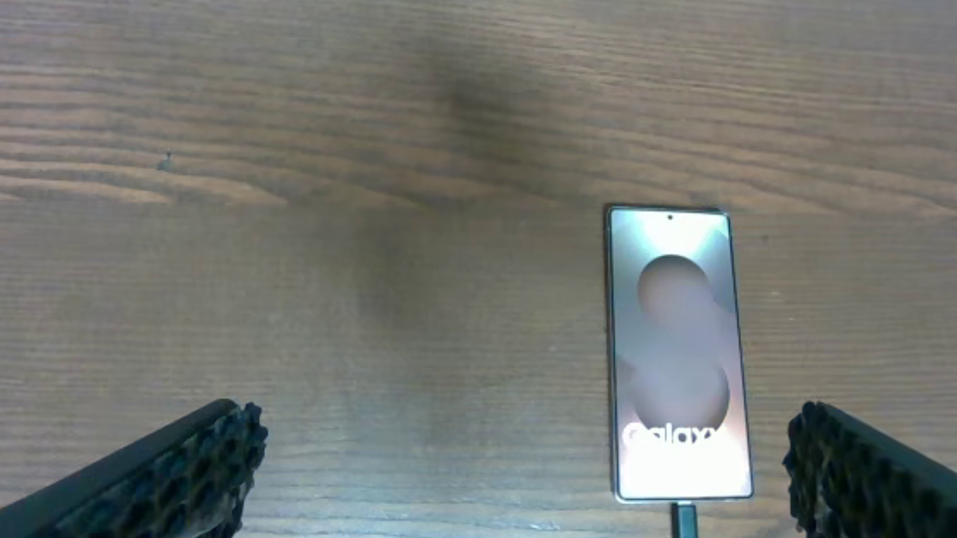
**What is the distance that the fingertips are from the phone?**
about 23.9 centimetres

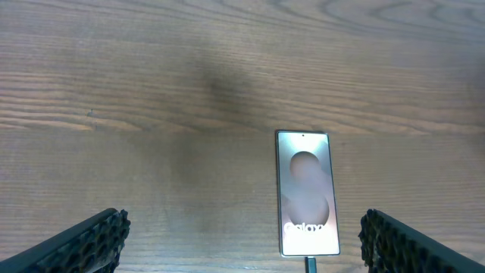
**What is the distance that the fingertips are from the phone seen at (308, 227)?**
about 24.8 centimetres

